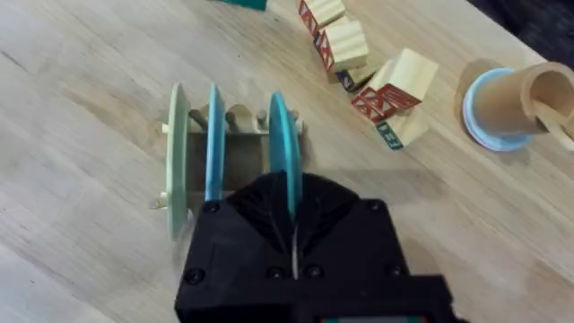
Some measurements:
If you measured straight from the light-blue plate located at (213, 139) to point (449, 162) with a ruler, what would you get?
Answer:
approx. 24.4 cm
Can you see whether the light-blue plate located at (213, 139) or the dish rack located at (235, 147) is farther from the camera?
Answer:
the dish rack
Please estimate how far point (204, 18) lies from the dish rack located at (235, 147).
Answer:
approx. 12.9 cm
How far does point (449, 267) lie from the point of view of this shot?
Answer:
approx. 32.2 cm
